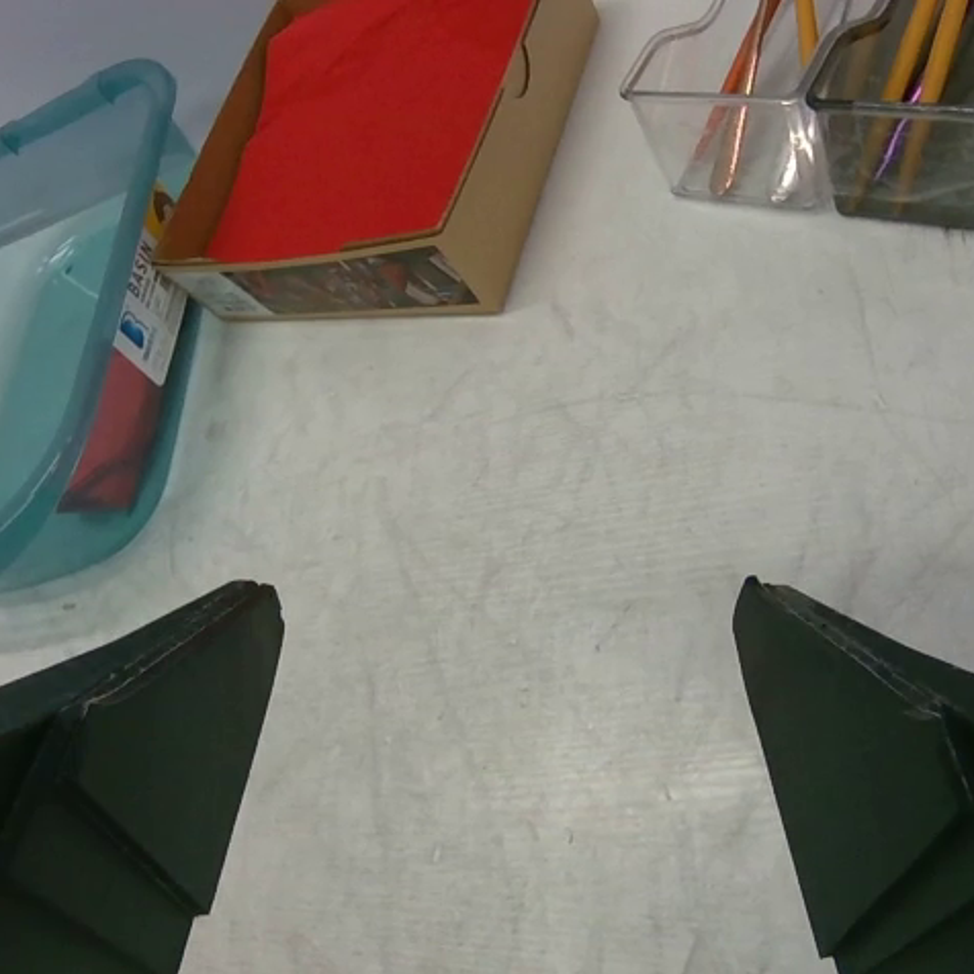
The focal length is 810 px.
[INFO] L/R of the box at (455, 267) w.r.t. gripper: left
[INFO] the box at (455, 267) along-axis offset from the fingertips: 229 mm
